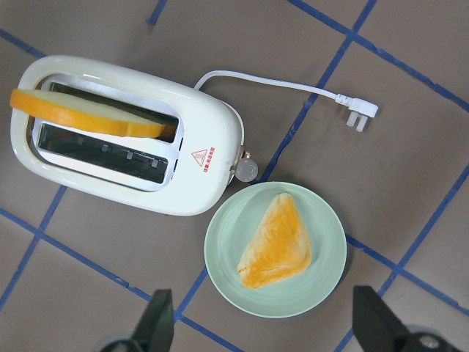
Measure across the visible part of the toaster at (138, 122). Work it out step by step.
True size ≈ 12.9 cm
Edges: (116, 201), (152, 76)
Apparent size = √((152 − 116)² + (201 − 76)²) = 130 px
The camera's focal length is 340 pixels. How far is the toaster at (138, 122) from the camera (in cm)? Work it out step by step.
Distance from the camera = focal length × true size ÷ apparent size = 340 × 12.9 ÷ 130 = 33.7 cm
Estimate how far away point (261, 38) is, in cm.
46.2
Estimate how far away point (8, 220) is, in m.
0.52
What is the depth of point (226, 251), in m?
0.50
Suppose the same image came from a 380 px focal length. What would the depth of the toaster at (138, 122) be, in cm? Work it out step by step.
Distance from the camera = focal length × true size ÷ apparent size = 380 × 12.9 ÷ 130 = 37.7 cm
